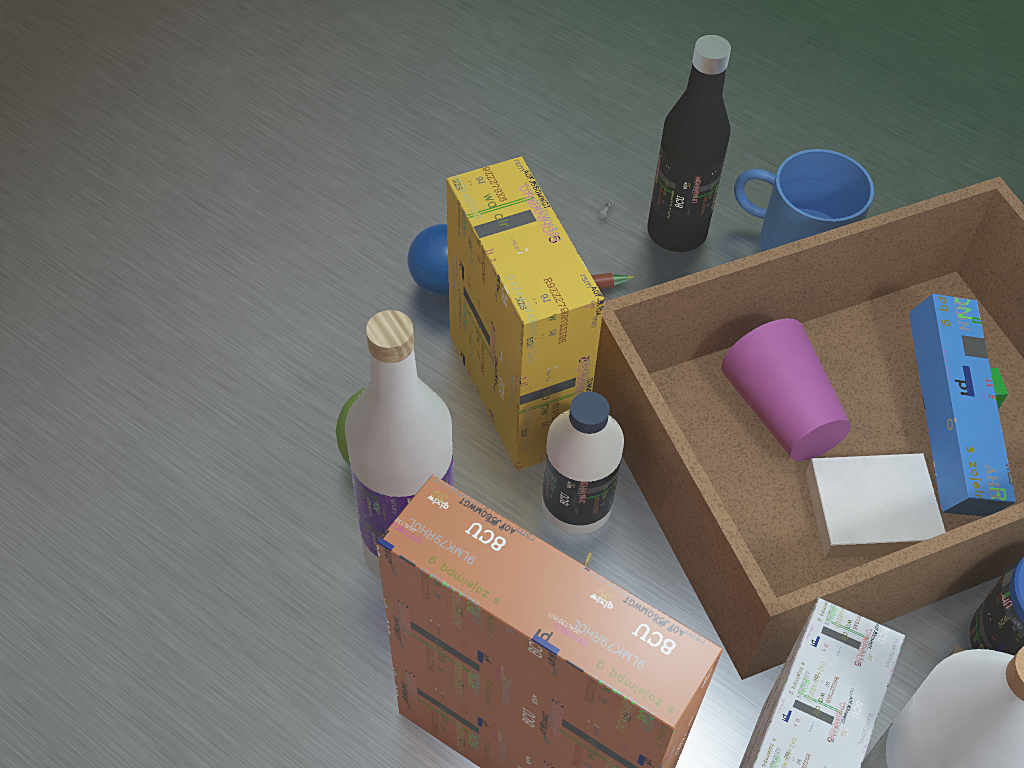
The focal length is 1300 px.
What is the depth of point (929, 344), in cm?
112.3
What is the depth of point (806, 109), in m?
1.382
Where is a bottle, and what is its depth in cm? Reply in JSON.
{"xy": [394, 432], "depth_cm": 88.7}
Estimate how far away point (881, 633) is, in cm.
83.4
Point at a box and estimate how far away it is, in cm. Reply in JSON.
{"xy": [518, 304], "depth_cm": 95.7}
